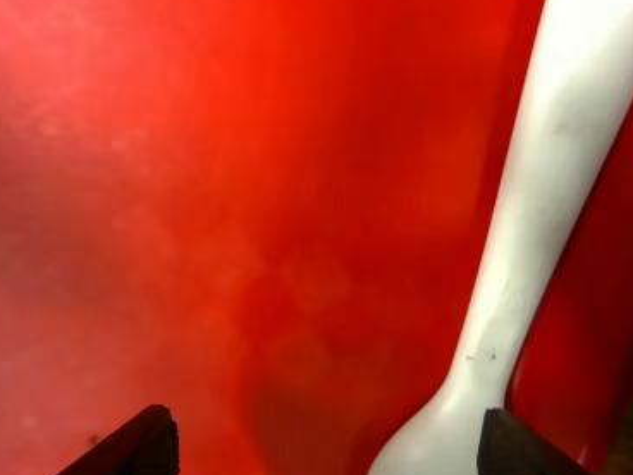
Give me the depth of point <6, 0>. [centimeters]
It's roughly 10.0 centimeters from the lens.
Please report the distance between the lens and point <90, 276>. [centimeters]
It's about 11.2 centimeters away.
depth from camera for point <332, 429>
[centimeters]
About 12.0 centimeters.
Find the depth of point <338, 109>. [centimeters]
I'd estimate 10.5 centimeters.
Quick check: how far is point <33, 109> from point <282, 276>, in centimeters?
Around 5.7 centimeters.
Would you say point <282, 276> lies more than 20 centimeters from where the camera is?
Nope.
